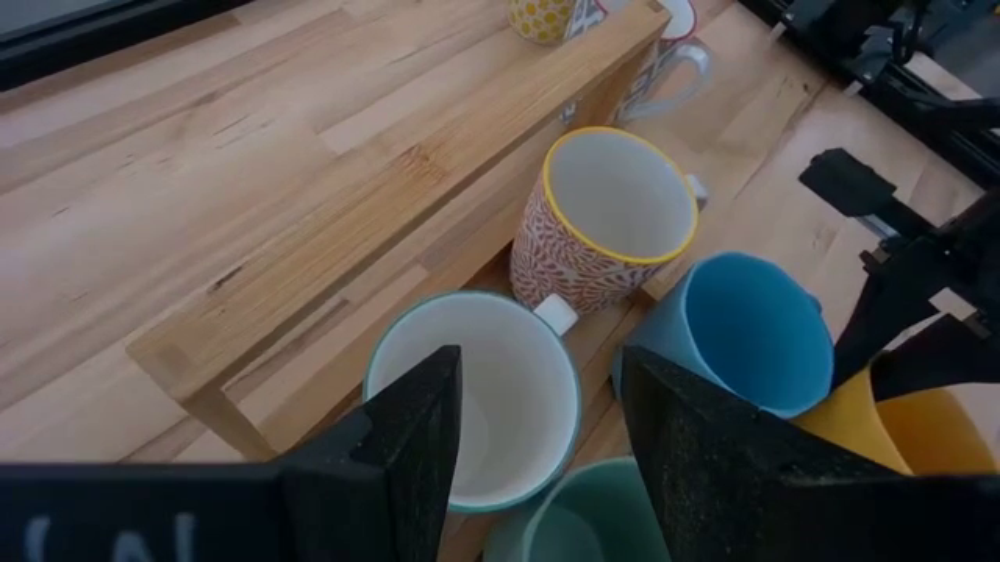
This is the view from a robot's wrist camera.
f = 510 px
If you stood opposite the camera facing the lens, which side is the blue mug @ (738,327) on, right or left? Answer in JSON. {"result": "left"}
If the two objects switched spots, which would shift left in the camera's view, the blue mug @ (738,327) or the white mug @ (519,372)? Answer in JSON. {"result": "the blue mug"}
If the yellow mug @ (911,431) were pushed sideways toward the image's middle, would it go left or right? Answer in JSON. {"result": "left"}
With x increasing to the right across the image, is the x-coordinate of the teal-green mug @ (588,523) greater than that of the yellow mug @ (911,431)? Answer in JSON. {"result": "no"}
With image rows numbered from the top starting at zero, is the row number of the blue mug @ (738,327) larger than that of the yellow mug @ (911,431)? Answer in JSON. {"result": "no"}
